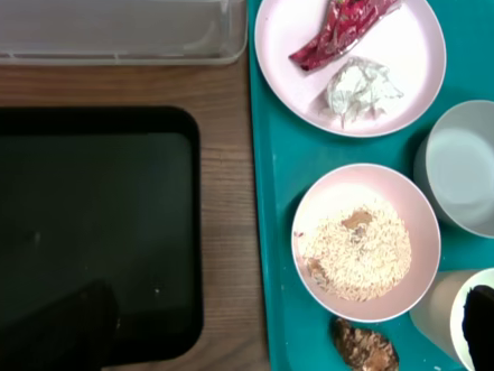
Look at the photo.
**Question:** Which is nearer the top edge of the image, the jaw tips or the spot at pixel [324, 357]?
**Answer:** the jaw tips

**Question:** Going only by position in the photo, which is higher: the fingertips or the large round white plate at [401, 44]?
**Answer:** the large round white plate at [401, 44]

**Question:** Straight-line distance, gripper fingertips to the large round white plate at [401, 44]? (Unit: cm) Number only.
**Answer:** 33.4

